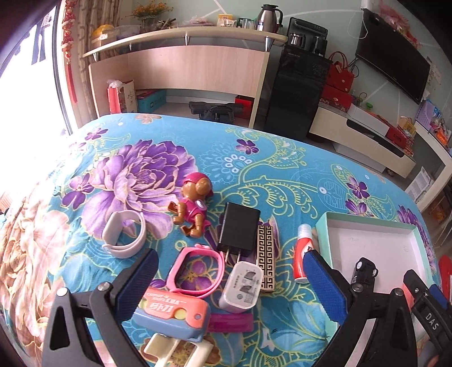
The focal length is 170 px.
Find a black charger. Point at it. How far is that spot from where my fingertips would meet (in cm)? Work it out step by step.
Where the fingertips would meet: pixel (229, 244), depth ≈ 13.1 cm
Black charger: pixel (240, 231), depth ≈ 18.1 cm
Ahead = object depth - fingertip depth = 18.1 - 13.1 = 5.0 cm
Right of the fingertips ≈ 1.2 cm
Down from the fingertips ≈ 0.0 cm
Total distance = √(ahead² + right² + down²) = √(5.0² + 1.2² + 0.0²) = 5.1 cm
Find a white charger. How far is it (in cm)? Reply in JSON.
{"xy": [240, 286], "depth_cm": 13.0}
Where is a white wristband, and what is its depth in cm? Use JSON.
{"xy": [124, 234], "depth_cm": 18.1}
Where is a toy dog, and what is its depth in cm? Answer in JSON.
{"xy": [192, 203], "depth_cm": 19.8}
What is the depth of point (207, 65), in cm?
102.8
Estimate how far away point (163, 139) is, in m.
0.311
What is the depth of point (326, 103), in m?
1.074
